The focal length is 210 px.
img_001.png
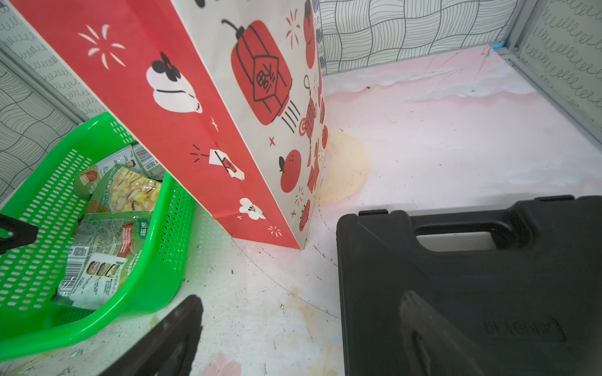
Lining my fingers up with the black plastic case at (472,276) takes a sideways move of 132 millimeters right.
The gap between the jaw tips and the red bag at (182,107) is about 150 millimeters.
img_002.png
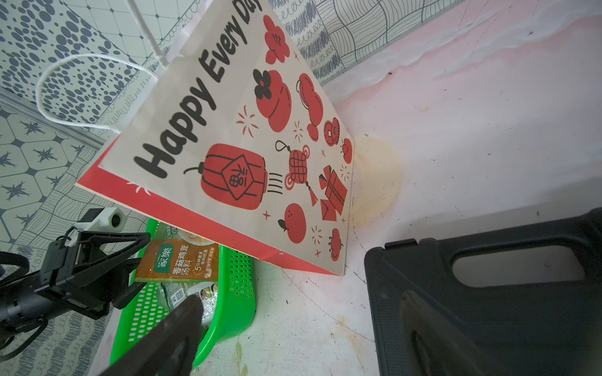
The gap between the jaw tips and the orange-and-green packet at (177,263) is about 291 millimeters.
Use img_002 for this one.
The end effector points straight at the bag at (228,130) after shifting 53 millimeters left and 52 millimeters up.
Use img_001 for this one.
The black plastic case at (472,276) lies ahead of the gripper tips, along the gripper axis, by 53 millimeters.
